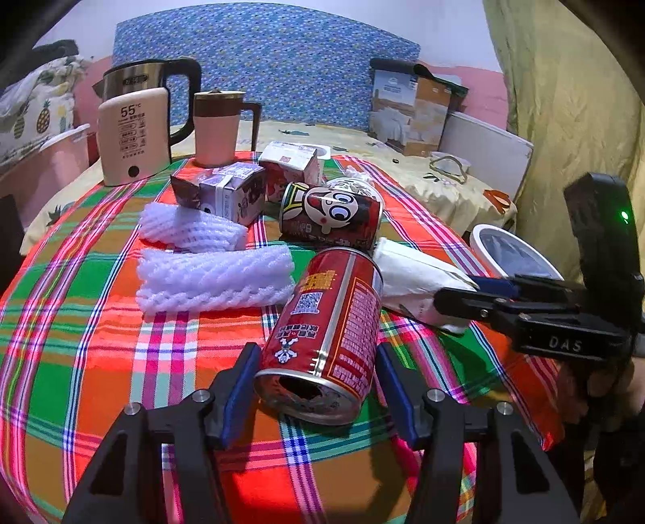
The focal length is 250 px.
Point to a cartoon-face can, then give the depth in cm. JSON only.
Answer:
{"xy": [331, 218], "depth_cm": 20.0}

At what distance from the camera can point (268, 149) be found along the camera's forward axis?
0.220 metres

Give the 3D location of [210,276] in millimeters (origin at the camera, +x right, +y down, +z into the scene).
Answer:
(-67, -4, 140)

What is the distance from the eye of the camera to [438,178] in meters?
0.854

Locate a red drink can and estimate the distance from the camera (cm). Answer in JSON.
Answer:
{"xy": [335, 319], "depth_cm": 9.9}

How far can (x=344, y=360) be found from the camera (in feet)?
0.289

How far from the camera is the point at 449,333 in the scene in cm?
16.8

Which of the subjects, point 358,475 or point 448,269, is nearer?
point 358,475

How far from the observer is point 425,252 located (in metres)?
0.251

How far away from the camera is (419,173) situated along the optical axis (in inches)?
33.07

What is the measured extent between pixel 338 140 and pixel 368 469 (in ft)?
4.295

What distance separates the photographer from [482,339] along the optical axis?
0.551ft

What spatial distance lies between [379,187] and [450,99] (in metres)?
1.351

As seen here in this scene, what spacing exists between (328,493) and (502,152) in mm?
1457

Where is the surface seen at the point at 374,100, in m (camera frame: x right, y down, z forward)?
(0.344, -1.147, 1.222)

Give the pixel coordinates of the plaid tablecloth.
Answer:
[101,323]

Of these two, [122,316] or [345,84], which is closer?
[122,316]

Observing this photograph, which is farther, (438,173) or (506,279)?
(438,173)

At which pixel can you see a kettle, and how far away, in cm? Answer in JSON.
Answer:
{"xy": [133, 133], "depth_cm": 25.2}

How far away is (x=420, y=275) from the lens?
0.159 m

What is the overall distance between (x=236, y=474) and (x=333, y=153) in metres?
0.953
